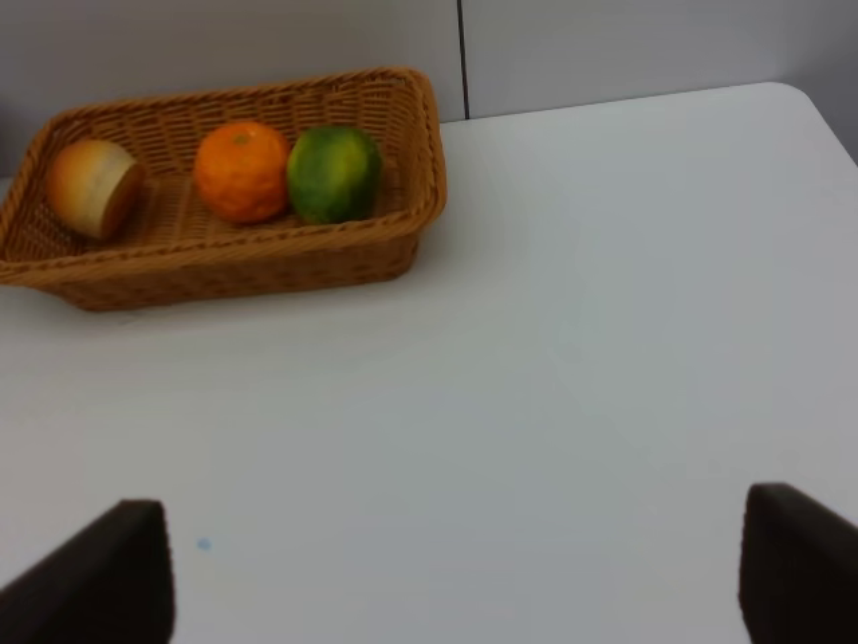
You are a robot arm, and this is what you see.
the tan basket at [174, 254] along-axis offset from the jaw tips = 0.38 meters
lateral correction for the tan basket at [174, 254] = left
